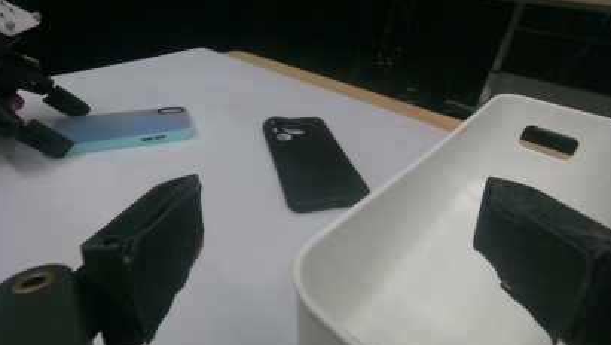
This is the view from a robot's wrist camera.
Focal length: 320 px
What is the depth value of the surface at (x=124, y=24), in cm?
106.9 cm
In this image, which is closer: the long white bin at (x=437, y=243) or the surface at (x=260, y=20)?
the long white bin at (x=437, y=243)
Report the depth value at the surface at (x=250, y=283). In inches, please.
8.6 in
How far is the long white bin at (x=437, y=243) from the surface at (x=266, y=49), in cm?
157.2 cm
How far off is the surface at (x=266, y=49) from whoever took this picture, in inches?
64.6 in
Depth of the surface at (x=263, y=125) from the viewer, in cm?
38.8 cm
